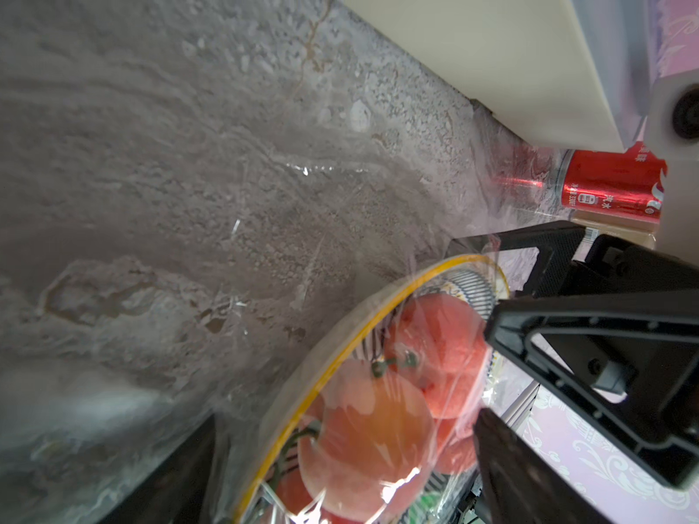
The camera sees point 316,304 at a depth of 0.12 metres.
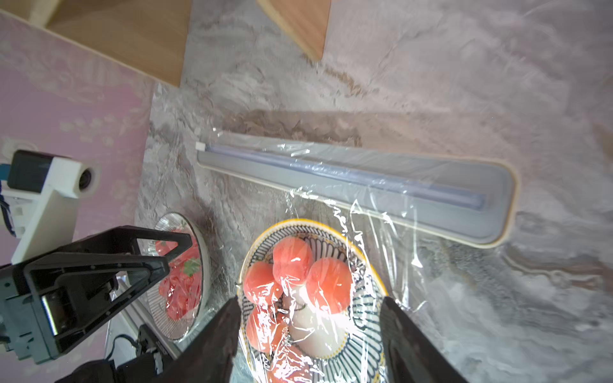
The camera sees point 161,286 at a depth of 0.38 metres.
